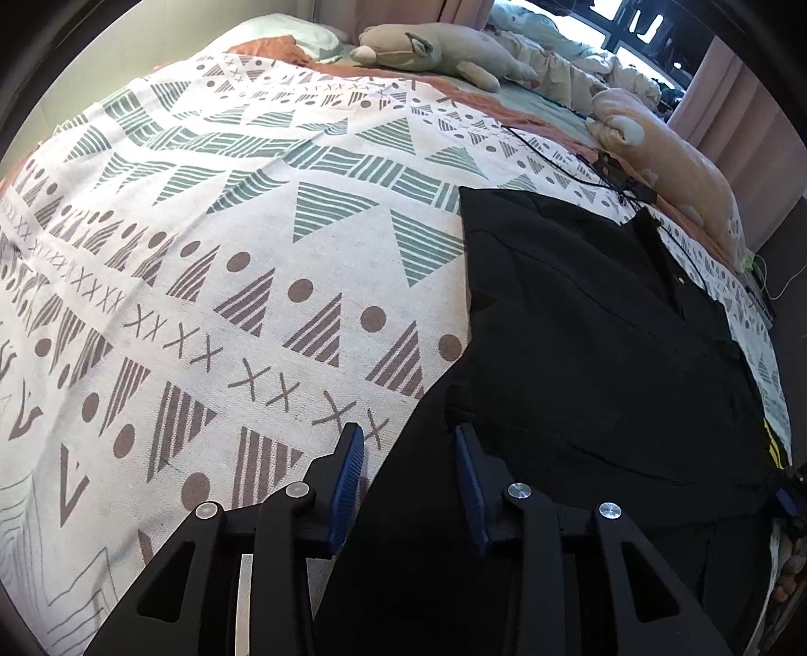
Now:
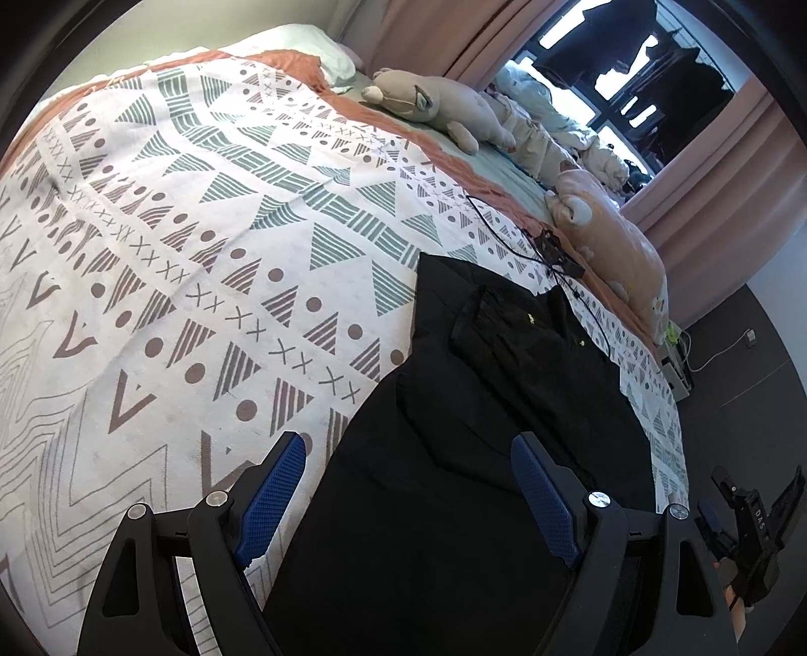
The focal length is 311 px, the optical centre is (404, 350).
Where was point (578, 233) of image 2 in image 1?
[636, 155]
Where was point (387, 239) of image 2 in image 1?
[409, 182]
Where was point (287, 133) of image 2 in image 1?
[264, 106]
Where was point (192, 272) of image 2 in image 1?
[130, 292]
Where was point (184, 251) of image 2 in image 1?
[127, 268]
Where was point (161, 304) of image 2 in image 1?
[93, 346]
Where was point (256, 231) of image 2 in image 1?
[217, 214]
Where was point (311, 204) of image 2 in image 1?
[297, 164]
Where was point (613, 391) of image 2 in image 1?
[723, 337]
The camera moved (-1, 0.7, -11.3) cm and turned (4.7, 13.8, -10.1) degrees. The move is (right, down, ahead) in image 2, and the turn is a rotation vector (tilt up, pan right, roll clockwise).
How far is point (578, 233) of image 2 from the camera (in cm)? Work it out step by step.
Match in image 1: (636, 155)
Lens distortion: too large to triangulate
Depth ~ 75.5 cm
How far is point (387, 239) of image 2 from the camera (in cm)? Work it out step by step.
Match in image 1: (409, 182)
Lens distortion: too large to triangulate
Depth ~ 36.6 cm
